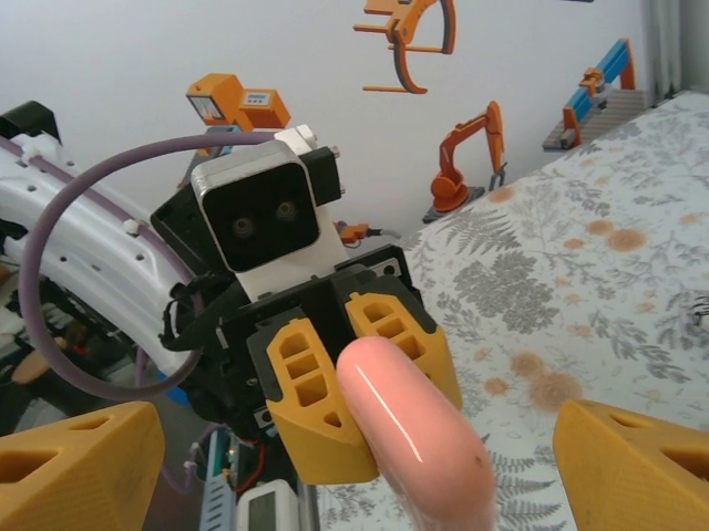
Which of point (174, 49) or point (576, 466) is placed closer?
point (576, 466)

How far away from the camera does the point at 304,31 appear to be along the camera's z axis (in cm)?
61.1

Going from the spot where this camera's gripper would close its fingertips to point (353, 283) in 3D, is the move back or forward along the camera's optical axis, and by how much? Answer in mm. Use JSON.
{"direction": "forward", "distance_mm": 93}

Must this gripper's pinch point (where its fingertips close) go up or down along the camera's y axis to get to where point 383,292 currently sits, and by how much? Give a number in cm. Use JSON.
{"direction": "up", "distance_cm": 2.3}

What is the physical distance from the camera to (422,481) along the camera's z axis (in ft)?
0.32

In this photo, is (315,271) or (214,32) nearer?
(315,271)

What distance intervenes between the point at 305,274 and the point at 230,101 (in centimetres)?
52.0

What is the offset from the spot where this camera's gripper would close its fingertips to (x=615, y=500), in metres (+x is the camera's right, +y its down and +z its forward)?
(0.044, 0.006, -0.019)

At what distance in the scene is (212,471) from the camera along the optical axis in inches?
20.62

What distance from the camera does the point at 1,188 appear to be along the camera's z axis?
1.020 feet

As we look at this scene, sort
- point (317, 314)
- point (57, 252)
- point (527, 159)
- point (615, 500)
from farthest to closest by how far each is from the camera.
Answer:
point (527, 159), point (57, 252), point (317, 314), point (615, 500)

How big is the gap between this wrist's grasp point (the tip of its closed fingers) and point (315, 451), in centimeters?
5.2

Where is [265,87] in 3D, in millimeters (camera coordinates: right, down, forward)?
(-133, -260, 639)

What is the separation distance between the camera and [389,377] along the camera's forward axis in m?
0.12

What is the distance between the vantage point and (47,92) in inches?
23.08

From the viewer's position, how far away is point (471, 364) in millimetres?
475

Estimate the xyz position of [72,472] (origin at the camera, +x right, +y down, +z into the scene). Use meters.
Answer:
(-0.043, 0.032, 0.066)

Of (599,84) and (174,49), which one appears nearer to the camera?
(174,49)

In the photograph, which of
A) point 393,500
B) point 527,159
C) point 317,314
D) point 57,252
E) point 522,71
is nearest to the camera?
point 317,314

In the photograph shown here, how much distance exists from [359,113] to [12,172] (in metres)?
0.48

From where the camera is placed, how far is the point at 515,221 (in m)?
0.63

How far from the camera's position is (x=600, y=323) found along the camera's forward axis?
44.2cm

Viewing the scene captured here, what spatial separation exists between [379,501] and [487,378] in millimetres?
162

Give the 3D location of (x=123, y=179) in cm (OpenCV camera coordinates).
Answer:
(-34.6, -12.7, 64.7)

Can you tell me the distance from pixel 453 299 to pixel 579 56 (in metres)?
0.47

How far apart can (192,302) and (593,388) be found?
354mm

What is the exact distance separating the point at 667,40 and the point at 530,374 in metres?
0.63
